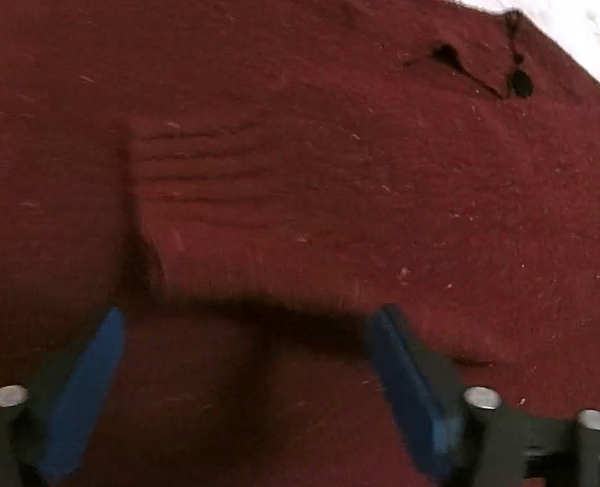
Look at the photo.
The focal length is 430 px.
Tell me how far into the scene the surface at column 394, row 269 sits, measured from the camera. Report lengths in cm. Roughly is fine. 20 centimetres
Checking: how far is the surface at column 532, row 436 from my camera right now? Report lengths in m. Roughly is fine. 0.07 metres
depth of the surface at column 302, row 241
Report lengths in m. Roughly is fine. 0.19 metres
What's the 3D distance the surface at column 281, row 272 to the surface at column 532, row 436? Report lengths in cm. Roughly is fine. 12 centimetres
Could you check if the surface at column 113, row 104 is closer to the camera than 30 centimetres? yes
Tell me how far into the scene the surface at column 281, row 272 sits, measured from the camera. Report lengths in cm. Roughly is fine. 18 centimetres
